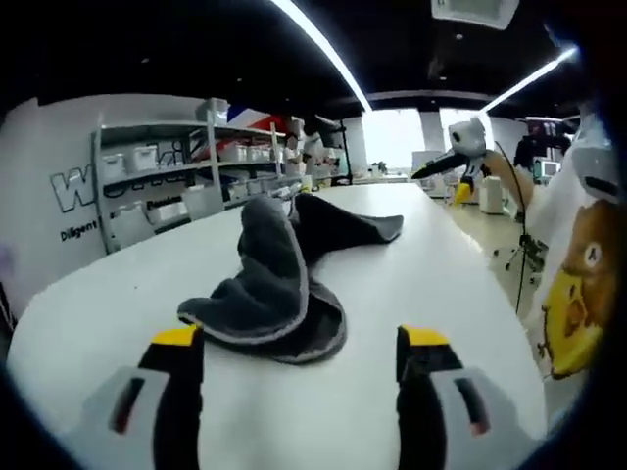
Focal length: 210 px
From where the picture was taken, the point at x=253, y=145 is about 389.6 centimetres away.
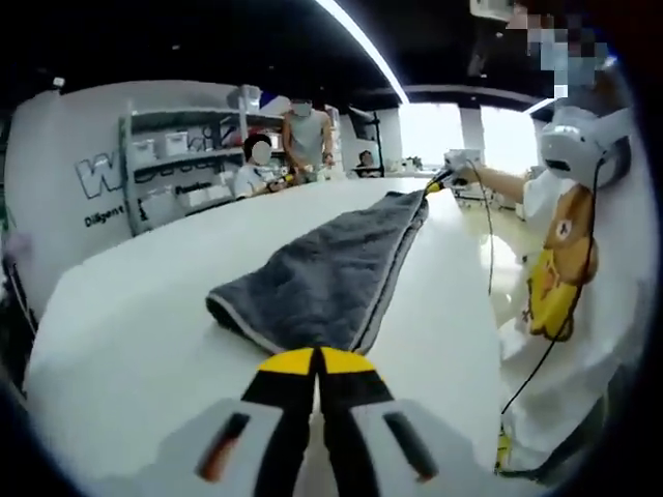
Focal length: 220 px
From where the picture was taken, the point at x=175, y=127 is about 196.1 centimetres away.
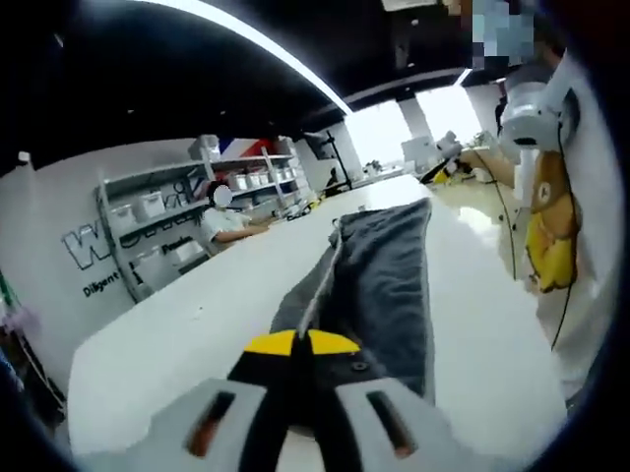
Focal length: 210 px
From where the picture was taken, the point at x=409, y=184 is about 110.9 centimetres away.
